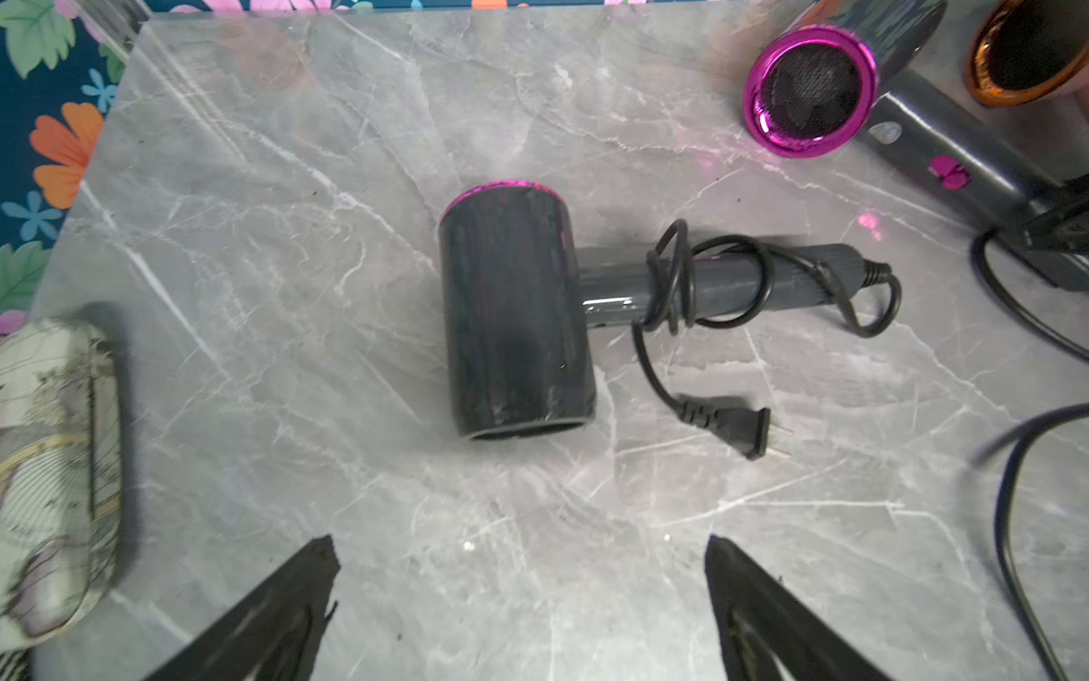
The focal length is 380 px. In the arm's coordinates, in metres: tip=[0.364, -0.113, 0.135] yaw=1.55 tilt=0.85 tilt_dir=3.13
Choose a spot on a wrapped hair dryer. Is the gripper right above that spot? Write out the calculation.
Wrapped hair dryer: pixel (511, 311)
Going straight down, the gripper lands at: (528, 529)
Gap right in the image: about -0.007 m
Gap up in the image: about 0.089 m
Image right, in the arm's axes = (cos(yaw), sin(yaw)) = (cos(1.55), sin(1.55)) = (0.021, 1.000)
Image up, in the arm's axes = (-sin(yaw), cos(yaw)) = (-1.000, 0.021)
Move = gap right * image right + gap up * image up = -0.007 * (0.021, 1.000) + 0.089 * (-1.000, 0.021) = (-0.089, -0.005) m
Goal = tip + move = (0.364, -0.113) + (-0.089, -0.005) = (0.275, -0.118) m
Length of the move = sqrt((-0.089)^2 + (-0.005)^2) = 0.089 m
Lined up (within 0.02 m)? 0.089 >= 0.02, so no
